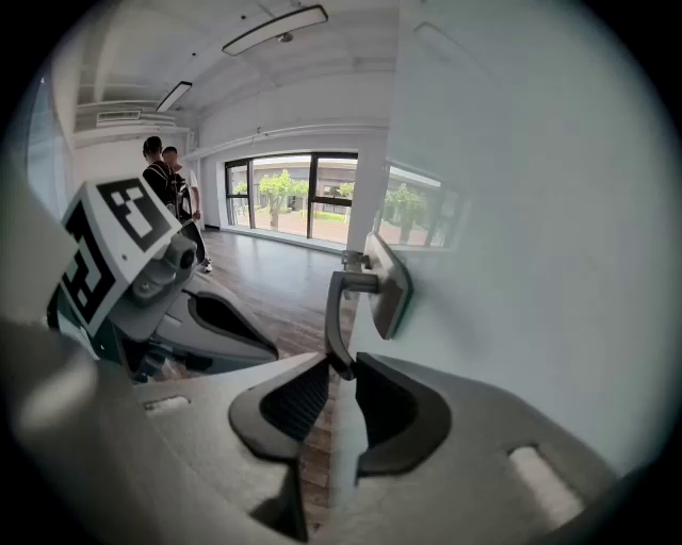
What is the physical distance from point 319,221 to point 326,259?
2.906 ft

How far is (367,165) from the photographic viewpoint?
2.118 metres

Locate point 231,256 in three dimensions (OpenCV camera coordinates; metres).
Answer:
(-1.860, -0.243, 2.332)

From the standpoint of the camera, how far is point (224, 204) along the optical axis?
3261 millimetres

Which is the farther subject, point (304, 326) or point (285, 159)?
point (285, 159)

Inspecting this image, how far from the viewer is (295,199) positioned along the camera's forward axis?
2.913m

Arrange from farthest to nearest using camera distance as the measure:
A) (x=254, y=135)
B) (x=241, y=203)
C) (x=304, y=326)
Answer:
1. (x=241, y=203)
2. (x=254, y=135)
3. (x=304, y=326)

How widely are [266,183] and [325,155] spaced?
4.649 feet

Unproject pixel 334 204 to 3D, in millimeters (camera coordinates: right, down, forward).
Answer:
(-188, -1169, 2730)

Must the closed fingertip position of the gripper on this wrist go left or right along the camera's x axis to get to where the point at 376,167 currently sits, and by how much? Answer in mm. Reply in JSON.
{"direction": "right", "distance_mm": 472}

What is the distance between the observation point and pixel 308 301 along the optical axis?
62.22 inches

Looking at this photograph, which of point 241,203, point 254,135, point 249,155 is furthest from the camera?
point 241,203

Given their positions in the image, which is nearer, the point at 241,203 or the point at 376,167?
the point at 376,167

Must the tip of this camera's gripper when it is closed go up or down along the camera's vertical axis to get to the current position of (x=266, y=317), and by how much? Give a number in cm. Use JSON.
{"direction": "down", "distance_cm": 36.9}

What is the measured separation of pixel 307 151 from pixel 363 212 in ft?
4.866

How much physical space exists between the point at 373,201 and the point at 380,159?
0.638 metres

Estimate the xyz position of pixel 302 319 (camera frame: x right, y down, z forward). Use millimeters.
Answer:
(-373, 432, 1352)

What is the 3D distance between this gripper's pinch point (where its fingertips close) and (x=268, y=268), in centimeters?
223.9

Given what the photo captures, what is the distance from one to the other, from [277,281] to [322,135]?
2.329 m

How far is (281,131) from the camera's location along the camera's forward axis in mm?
1889

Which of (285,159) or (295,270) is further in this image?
(285,159)

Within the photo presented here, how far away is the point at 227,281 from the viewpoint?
1.728 metres

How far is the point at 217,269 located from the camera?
6.341 ft

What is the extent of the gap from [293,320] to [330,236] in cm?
200.1

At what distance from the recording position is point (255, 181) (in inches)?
117.20

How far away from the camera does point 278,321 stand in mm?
1301

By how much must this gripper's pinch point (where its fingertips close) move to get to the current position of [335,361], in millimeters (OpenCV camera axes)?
(0, 13, 2)
